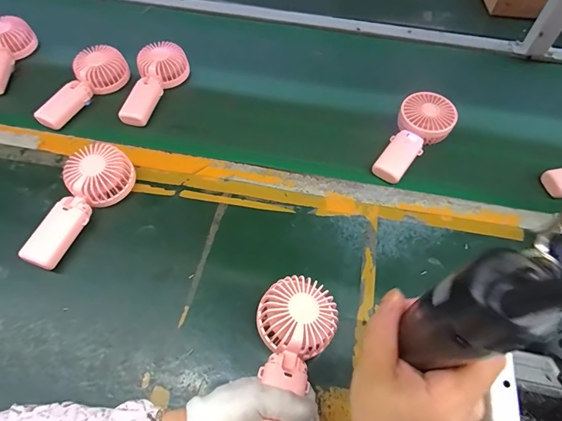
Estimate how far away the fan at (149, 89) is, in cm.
64.1
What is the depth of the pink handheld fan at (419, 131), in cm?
58.1
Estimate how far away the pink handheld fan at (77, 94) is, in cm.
61.7
